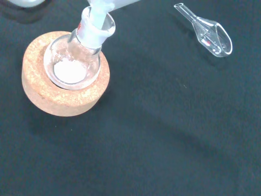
Q1. How far is the point at 138,182 beyond the round-bottom flask at pixel 73,65 as seen from the camera (centimetres)? Round it. Don't use digits.
A1. four centimetres

Q2. whats closer to the camera the point at 106,74 or the point at 225,151
A2. the point at 106,74

Q3. Which sits closer to the camera, the point at 158,107 or the point at 37,150, in this frame?
A3. the point at 37,150

Q4. the camera and the point at 93,155 more than 16 centimetres apart? Reply YES or NO.
A4. YES

